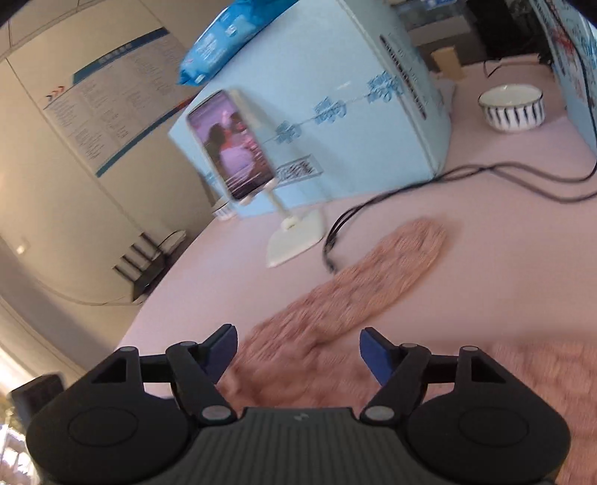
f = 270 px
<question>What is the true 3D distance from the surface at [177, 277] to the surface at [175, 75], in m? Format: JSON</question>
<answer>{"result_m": 1.819}</answer>
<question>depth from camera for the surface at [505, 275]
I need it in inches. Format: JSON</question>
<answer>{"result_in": 7.1}</answer>
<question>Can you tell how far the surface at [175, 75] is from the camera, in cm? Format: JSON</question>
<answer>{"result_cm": 157.9}</answer>
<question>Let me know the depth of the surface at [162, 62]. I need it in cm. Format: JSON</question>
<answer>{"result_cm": 149.3}</answer>
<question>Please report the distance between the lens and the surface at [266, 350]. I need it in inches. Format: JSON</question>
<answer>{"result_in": 10.3}</answer>
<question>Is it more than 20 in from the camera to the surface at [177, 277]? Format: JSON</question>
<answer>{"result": true}</answer>
